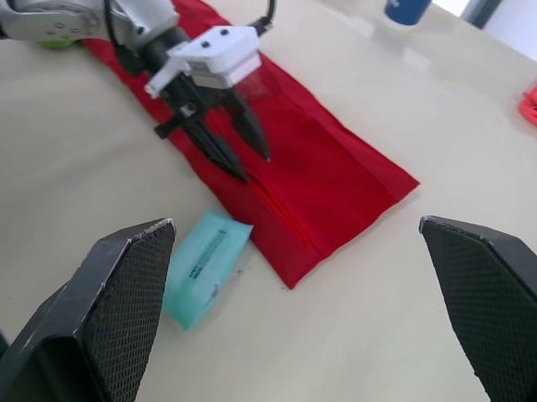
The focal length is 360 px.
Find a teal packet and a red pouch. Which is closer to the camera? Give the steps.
Teal packet: at (202, 264), depth ~ 29.0 cm
Red pouch: at (326, 185), depth ~ 35.7 cm
Depths: 29.0 < 35.7
Answer: teal packet
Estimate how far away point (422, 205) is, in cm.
37.1
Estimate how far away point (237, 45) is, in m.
0.258
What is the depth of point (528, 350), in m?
0.062
